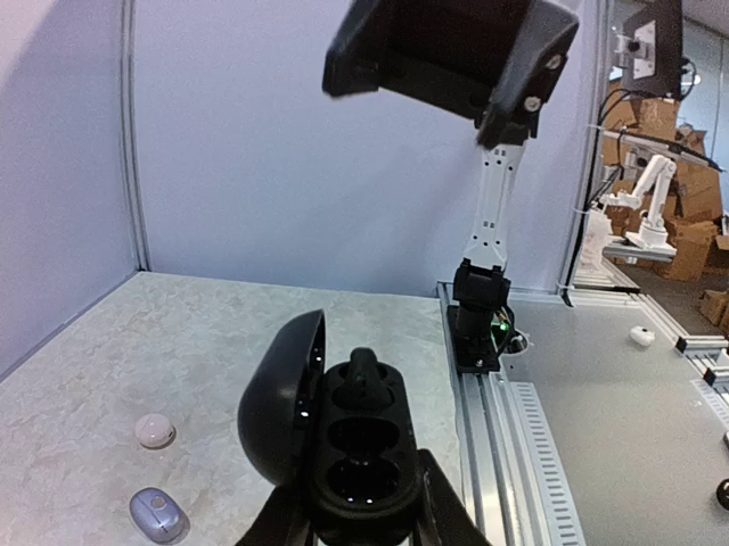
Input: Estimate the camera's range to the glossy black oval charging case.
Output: 7.9cm
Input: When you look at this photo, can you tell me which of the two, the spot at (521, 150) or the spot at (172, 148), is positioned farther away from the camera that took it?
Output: The spot at (172, 148)
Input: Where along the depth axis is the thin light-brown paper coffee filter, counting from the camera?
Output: I can't see the thin light-brown paper coffee filter here.
